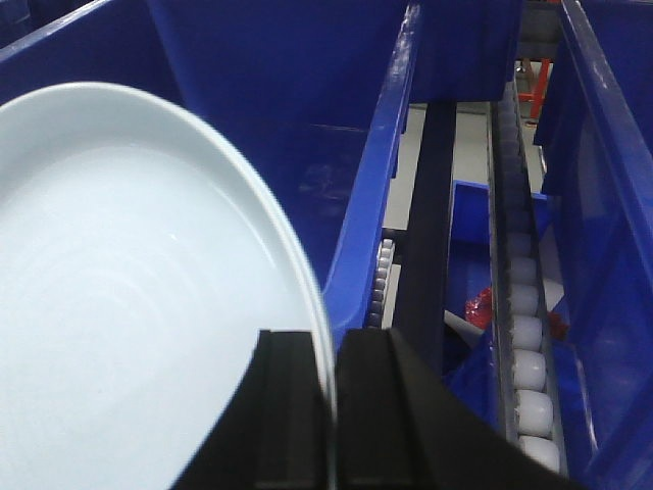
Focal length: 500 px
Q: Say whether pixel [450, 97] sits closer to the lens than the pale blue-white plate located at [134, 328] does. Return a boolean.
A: false
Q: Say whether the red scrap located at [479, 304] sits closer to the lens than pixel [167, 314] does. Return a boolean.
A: false
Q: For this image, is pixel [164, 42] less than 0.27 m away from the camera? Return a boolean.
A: false
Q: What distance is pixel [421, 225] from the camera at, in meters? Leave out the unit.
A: 0.486
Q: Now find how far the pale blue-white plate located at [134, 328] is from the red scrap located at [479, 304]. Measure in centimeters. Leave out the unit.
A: 98.1
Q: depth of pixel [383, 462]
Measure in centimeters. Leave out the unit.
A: 7.3
